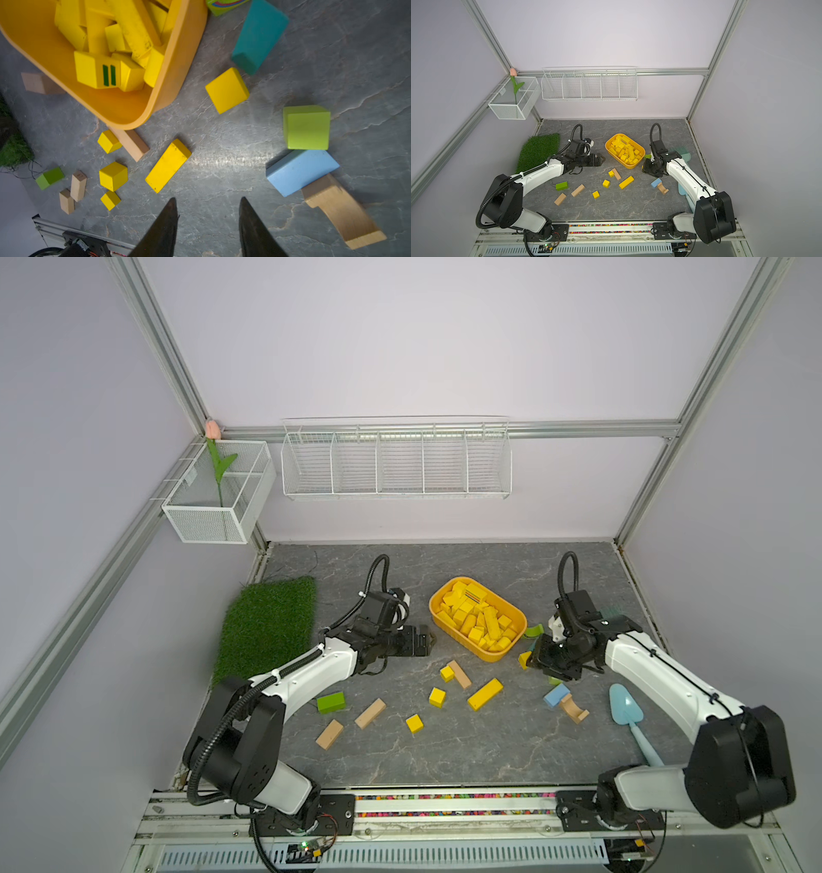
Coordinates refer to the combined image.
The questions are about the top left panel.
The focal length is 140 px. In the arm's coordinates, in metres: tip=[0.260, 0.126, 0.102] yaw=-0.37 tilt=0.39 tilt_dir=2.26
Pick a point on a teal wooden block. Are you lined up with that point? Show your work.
Teal wooden block: pixel (260, 33)
Going straight down, the gripper lands at: (232, 148)
Gap right in the picture ≈ 0.021 m
Gap up in the picture ≈ 0.109 m
Picture right, in the arm's axes = (cos(yaw), sin(yaw)) = (cos(-0.37), sin(-0.37)) = (0.932, -0.362)
Picture up, in the arm's axes = (-sin(yaw), cos(yaw)) = (0.362, 0.932)
Move = gap right * picture right + gap up * picture up = 0.021 * (0.932, -0.362) + 0.109 * (0.362, 0.932) = (0.059, 0.094) m
New position = tip + move = (0.260, 0.126) + (0.059, 0.094) = (0.319, 0.220) m
Distance to move = sqrt(0.059^2 + 0.094^2) = 0.111 m
Lined up (within 0.02 m)? 0.111 >= 0.02, so no
